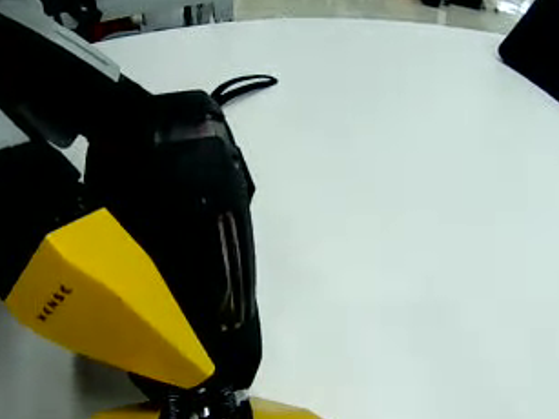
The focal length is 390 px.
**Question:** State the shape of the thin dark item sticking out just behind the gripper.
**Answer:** A narrow, elongated loop

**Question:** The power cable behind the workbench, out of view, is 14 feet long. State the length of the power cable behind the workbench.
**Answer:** The power cable behind the workbench is 14 feet long.

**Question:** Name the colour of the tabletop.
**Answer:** White

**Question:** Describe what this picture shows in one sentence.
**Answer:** A black and yellow robotic gripper is seen close up over a mostly empty white table, with a small black loop behind it and a dark object at the right edge.

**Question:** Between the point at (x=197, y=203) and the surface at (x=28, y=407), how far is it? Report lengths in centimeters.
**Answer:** 10.7 cm.

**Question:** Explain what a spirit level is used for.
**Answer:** A spirit level is used to check whether a surface is perfectly horizontal or vertical.

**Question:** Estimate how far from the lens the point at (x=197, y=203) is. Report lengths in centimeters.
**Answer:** 9.4 cm.

